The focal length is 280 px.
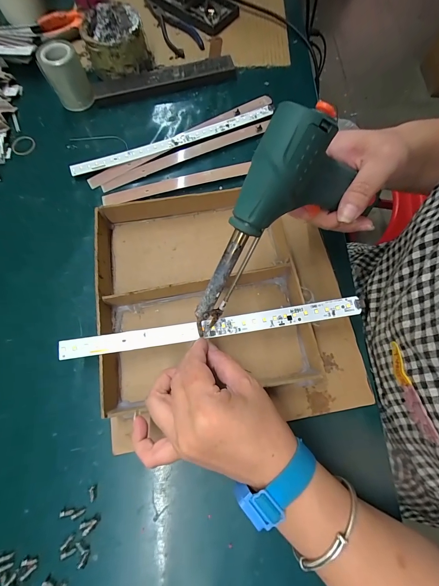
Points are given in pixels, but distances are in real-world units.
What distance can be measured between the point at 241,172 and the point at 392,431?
0.339m

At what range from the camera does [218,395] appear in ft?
0.648

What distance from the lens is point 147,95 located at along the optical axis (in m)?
0.420

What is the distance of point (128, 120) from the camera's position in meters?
0.408

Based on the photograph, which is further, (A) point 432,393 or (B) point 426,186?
(B) point 426,186

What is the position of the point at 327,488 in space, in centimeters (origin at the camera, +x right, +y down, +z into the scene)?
(7.9, 14.3, 20.5)

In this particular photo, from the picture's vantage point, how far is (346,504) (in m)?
0.199

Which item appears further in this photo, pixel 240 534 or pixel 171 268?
pixel 171 268

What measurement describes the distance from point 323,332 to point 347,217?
12.3 centimetres

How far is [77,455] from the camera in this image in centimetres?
26.8

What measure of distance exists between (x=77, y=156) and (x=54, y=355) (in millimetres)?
269

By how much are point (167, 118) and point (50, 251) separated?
25.1 centimetres

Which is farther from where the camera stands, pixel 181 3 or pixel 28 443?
pixel 181 3

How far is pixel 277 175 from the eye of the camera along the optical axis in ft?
0.614

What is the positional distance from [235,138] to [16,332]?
36.3 centimetres

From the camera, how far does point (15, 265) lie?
13.28 inches

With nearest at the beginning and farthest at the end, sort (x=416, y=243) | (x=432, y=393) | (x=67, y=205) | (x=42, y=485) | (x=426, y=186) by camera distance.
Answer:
(x=432, y=393)
(x=416, y=243)
(x=42, y=485)
(x=426, y=186)
(x=67, y=205)

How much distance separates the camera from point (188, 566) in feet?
0.779

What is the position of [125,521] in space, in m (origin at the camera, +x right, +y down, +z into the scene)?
(-0.084, 0.205, 0.251)

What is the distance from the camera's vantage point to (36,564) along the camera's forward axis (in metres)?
0.240

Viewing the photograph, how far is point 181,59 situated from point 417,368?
0.530m

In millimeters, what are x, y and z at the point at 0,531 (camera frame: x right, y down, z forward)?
(-195, 212, 249)

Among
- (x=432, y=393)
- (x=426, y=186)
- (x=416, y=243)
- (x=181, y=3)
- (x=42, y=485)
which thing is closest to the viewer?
(x=432, y=393)
